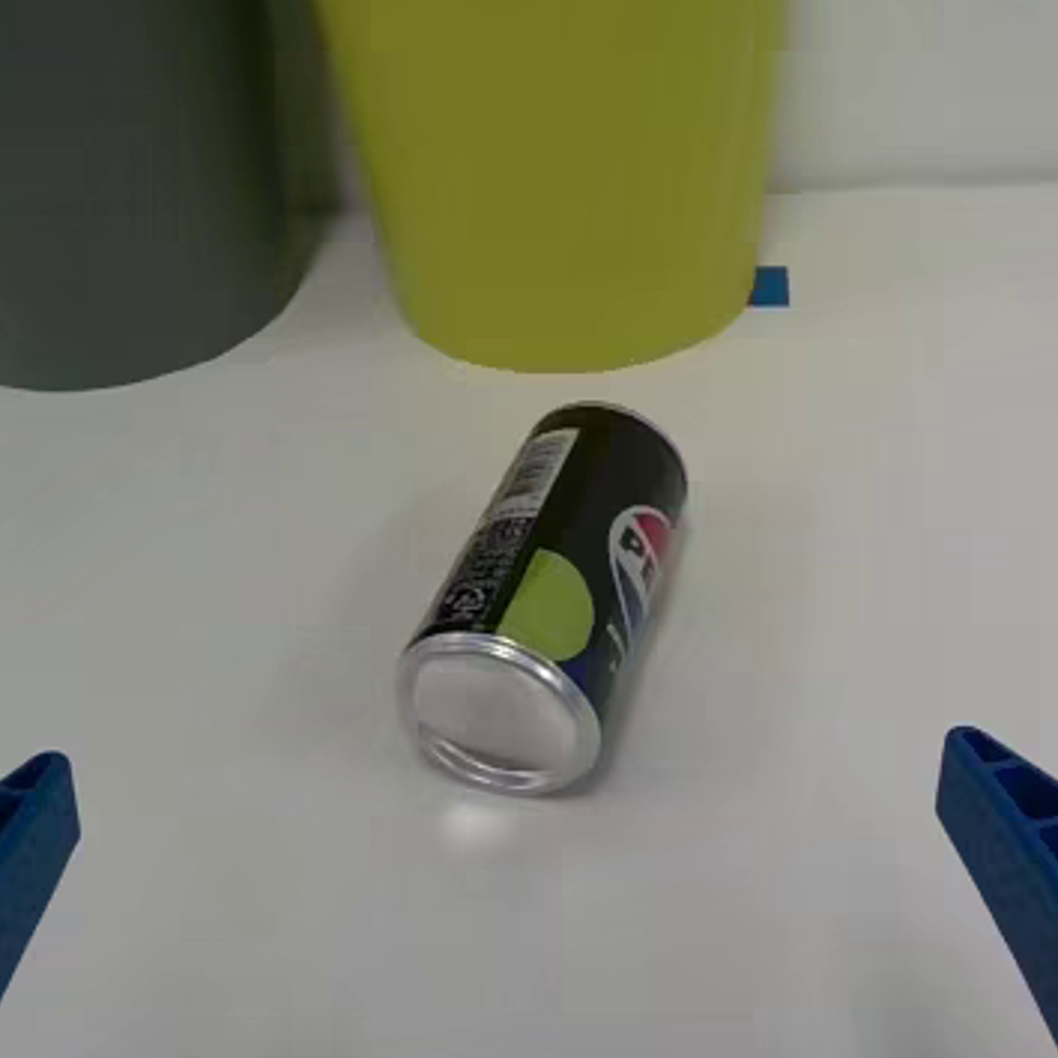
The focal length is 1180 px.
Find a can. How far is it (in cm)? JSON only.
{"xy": [527, 650], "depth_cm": 27.0}
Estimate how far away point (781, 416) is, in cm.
42.8
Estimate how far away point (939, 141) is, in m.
0.573
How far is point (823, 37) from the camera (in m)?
0.549
